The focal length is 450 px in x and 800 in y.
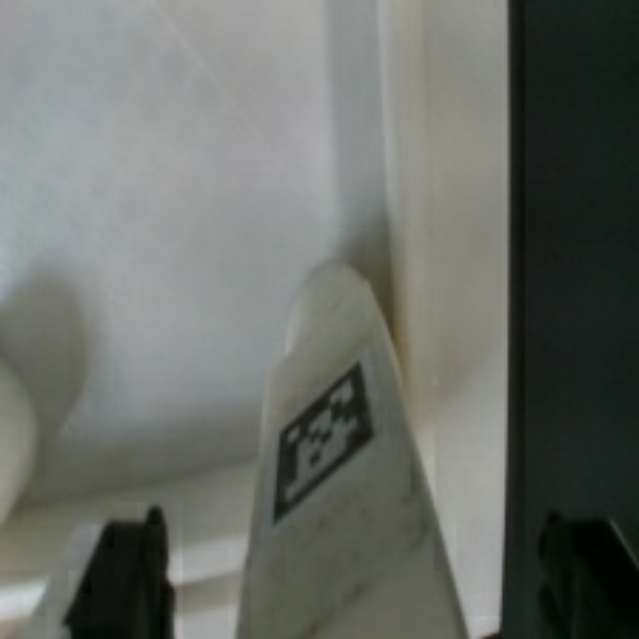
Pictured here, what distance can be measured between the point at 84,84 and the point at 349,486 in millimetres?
101

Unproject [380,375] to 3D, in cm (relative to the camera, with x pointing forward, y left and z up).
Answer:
(9.2, -1.2, -0.7)

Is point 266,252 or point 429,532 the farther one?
point 266,252

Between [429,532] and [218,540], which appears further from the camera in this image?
[218,540]

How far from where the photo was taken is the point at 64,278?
135 mm

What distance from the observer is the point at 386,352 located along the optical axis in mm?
99

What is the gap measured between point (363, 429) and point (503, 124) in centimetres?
5.9

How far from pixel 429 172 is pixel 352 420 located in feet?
0.148

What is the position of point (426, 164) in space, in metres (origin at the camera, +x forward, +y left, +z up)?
(0.111, -0.025, 0.021)

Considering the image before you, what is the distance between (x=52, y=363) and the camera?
0.139 metres

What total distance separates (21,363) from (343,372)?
105mm

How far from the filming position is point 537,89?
0.134 m

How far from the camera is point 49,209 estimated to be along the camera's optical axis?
0.131 meters

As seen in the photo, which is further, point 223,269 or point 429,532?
point 223,269

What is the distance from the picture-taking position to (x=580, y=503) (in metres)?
0.161

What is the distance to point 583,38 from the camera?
0.132m

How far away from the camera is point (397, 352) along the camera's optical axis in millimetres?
134

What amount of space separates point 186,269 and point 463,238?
0.262ft

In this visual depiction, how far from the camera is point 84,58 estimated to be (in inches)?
4.89

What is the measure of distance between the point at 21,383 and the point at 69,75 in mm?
55

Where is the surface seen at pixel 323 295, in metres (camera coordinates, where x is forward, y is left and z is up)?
(0.128, 0.000, 0.003)
